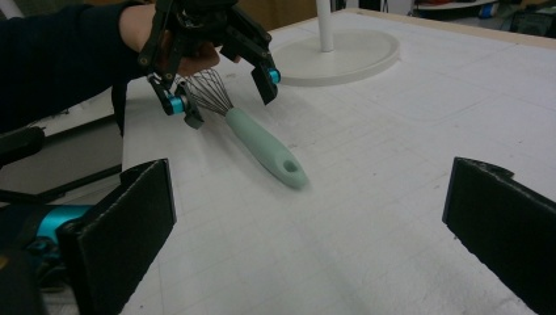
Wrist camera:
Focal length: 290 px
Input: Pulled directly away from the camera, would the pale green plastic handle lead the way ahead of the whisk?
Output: no
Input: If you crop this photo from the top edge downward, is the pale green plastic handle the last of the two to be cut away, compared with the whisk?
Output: yes
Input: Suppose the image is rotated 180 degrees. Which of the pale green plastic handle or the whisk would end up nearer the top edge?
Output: the pale green plastic handle
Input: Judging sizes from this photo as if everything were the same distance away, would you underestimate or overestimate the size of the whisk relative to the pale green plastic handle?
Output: underestimate
